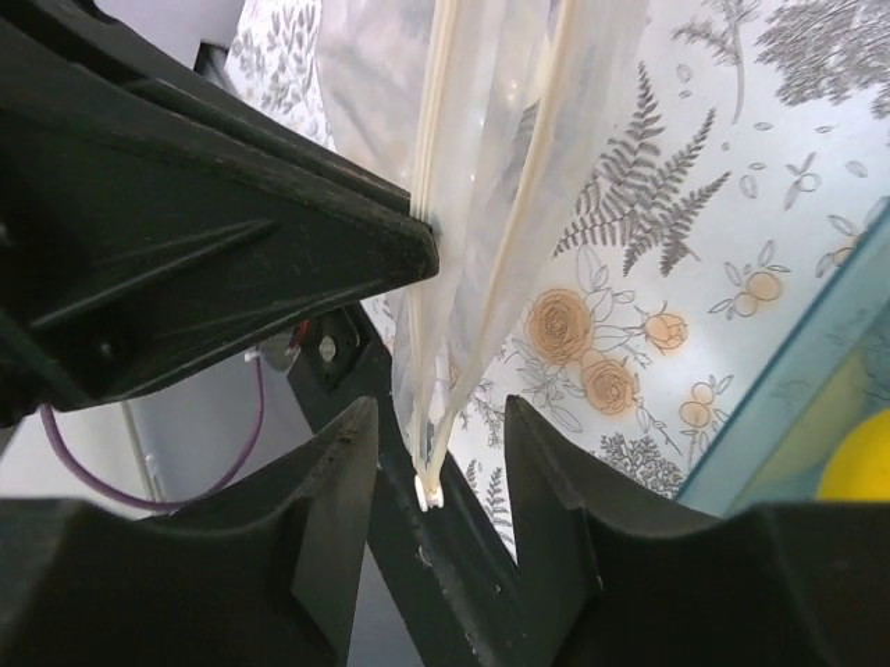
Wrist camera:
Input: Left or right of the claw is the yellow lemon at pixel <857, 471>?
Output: Right.
